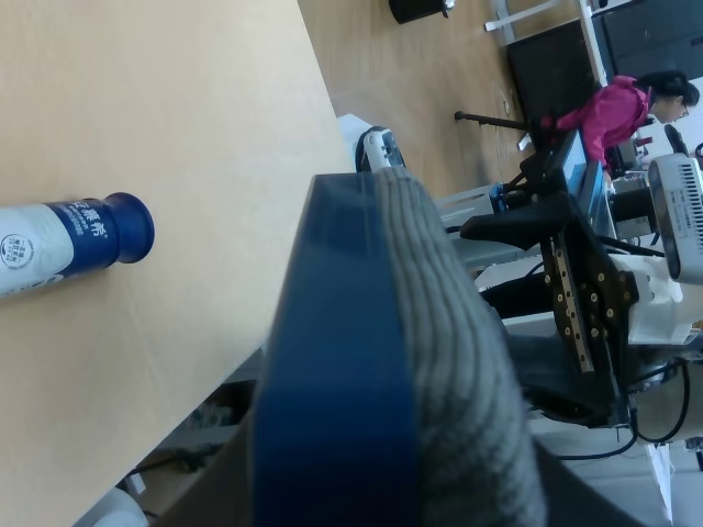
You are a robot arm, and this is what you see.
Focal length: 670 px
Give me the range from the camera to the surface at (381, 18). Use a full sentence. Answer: From the viewpoint of this photo, the surface at (381, 18) is 315.4 cm away.
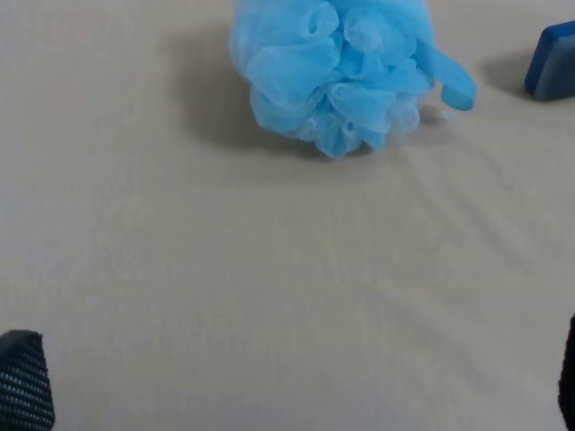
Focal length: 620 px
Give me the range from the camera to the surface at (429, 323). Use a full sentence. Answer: From the viewpoint of this photo, the surface at (429, 323) is 37.9 cm away.
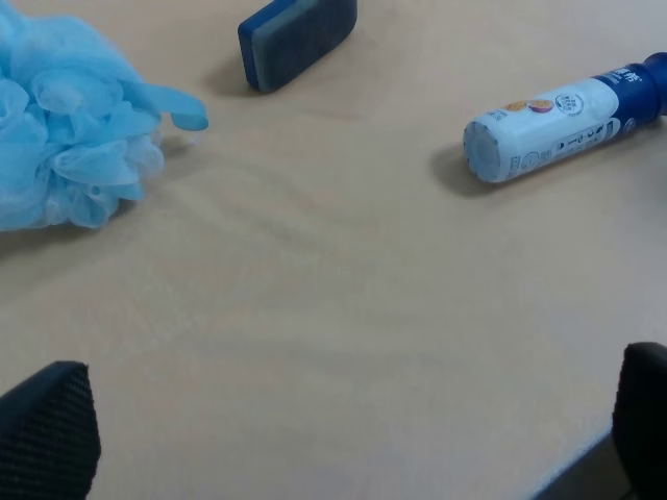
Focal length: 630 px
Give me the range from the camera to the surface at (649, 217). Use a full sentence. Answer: From the viewpoint of this photo, the surface at (649, 217) is 45.1 cm away.
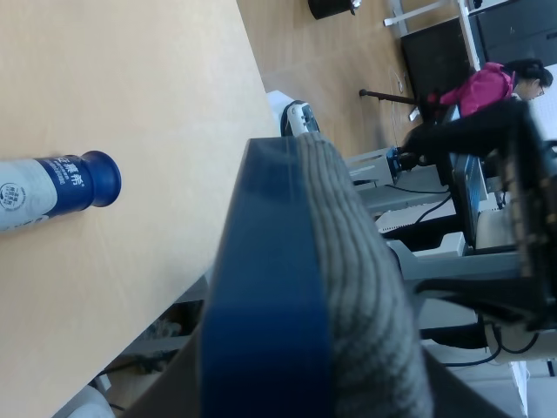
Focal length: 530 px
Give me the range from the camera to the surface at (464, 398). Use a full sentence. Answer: From the viewpoint of this photo, the surface at (464, 398) is 8.4 cm away.
